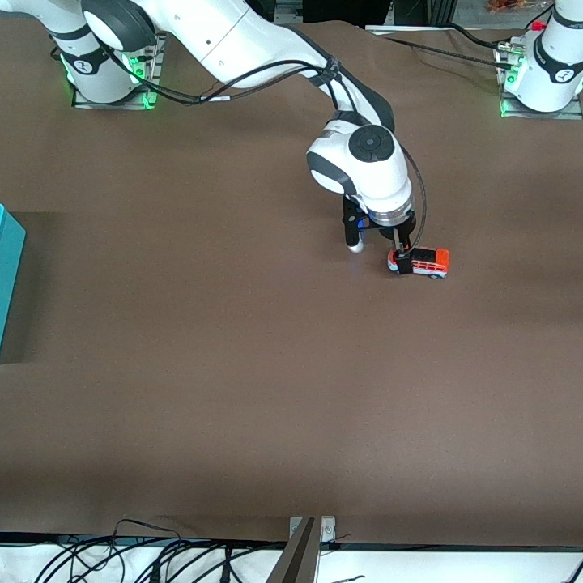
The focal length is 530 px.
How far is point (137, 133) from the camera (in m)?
1.23
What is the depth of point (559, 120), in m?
1.24
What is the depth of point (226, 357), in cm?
106.2
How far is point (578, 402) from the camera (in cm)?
103.3
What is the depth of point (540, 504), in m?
0.98
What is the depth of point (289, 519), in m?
0.96
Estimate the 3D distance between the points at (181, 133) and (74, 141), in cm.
24.8
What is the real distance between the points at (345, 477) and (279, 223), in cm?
54.3
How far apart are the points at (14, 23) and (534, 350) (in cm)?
146.1
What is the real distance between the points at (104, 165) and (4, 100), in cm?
31.9
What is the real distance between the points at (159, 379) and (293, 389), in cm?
26.6
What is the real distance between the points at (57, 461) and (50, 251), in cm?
43.9
